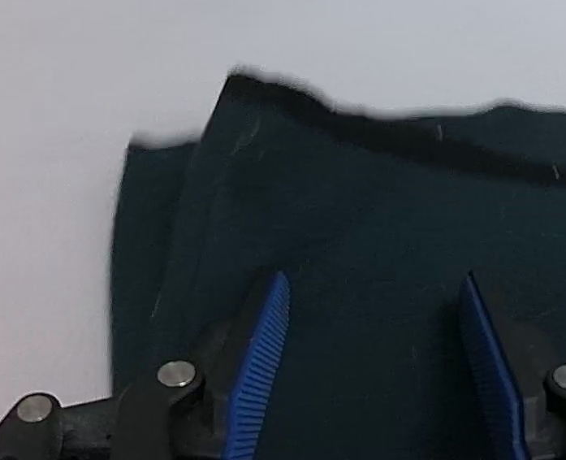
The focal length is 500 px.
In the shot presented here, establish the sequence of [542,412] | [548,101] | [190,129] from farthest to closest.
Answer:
1. [548,101]
2. [190,129]
3. [542,412]

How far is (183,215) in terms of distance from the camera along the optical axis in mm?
138

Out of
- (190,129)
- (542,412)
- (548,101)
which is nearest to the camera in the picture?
(542,412)

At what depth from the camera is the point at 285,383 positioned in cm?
11.8

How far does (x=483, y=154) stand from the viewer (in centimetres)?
16.6

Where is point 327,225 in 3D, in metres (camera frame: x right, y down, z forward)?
(0.013, -0.001, 0.141)

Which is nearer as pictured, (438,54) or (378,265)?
(378,265)

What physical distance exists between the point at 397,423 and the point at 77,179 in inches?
5.04

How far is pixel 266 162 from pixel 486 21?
0.604 ft

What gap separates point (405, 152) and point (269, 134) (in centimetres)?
4.7

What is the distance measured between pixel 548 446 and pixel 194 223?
0.103 meters

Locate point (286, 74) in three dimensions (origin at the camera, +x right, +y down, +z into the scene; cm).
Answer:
(0.0, -6.5, 20.3)

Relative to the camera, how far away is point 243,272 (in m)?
0.132

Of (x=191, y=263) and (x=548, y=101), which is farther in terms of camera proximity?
(x=548, y=101)

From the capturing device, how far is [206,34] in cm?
21.4

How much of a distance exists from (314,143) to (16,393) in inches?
4.71

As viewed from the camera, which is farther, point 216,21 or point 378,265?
point 216,21

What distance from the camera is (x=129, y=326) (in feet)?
0.424

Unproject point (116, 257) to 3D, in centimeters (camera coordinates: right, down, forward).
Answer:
(-4.9, 0.9, 14.1)

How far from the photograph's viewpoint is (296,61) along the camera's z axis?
209mm

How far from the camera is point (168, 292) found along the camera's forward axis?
127 mm

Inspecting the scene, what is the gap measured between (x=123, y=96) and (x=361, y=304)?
0.125m

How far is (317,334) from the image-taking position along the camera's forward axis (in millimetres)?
126
